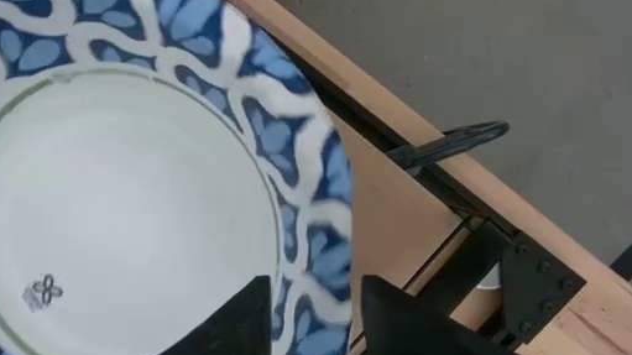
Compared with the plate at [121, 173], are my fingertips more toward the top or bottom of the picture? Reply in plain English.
The fingertips are nearer the bottom of the picture than the plate at [121, 173].

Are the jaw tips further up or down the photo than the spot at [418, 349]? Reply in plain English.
The jaw tips are further up in the photo.

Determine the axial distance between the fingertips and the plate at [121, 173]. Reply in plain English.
Depth-wise, along the approach, the plate at [121, 173] lies in front of the fingers by 0.047 m.

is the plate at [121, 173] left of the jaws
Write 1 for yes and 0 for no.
1

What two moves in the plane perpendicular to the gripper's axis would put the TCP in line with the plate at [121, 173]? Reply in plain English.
The in-plane displacement from the gripper axis to the plate at [121, 173] amounts to 0.069 m left and 0.021 m up.

